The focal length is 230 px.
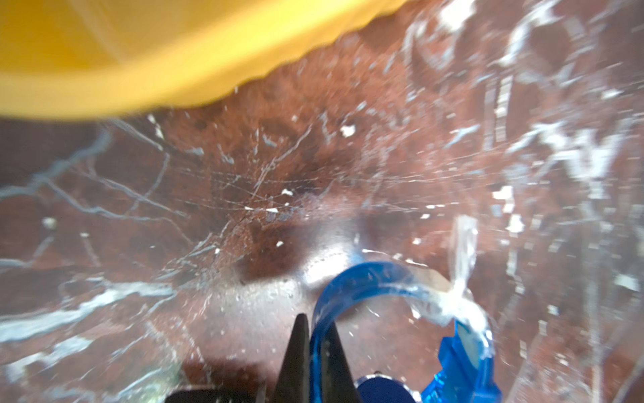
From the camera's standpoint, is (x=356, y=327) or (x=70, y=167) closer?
(x=70, y=167)

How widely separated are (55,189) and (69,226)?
0.016m

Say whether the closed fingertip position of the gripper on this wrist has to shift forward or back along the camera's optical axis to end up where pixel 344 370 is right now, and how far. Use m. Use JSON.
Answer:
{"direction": "back", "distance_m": 0.030}

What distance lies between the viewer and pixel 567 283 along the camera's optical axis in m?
0.167

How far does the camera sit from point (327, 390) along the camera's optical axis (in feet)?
0.198

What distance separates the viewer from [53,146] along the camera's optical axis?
91 millimetres

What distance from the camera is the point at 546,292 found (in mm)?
165

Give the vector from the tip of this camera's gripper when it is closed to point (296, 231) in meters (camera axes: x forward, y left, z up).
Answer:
(0.023, 0.013, 0.035)

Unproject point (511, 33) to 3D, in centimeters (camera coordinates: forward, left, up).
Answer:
(12.0, -10.2, 8.3)

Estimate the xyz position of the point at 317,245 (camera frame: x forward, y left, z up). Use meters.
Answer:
(0.122, 0.002, -0.023)

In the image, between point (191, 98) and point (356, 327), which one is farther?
point (356, 327)

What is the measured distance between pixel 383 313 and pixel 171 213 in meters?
0.129

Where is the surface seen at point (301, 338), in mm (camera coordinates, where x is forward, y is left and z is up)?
(77, 7, -44)

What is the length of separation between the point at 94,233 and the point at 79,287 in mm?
26

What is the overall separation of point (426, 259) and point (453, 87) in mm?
92

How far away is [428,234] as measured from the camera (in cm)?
13.5

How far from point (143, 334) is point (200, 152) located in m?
0.091

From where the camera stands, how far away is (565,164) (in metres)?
0.145

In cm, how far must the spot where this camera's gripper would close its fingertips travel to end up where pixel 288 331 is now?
4.4

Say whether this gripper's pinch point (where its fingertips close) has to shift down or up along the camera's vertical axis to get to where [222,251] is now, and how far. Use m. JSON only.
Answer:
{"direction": "up", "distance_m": 0.026}

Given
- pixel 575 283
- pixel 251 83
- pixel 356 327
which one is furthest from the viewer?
pixel 575 283

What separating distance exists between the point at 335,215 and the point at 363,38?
0.266 ft

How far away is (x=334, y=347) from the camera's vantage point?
0.074 metres

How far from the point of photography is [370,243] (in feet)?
0.421

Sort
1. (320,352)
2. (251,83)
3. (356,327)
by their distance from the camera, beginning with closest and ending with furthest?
1. (320,352)
2. (251,83)
3. (356,327)

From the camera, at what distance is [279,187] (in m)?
0.112

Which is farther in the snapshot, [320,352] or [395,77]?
[395,77]
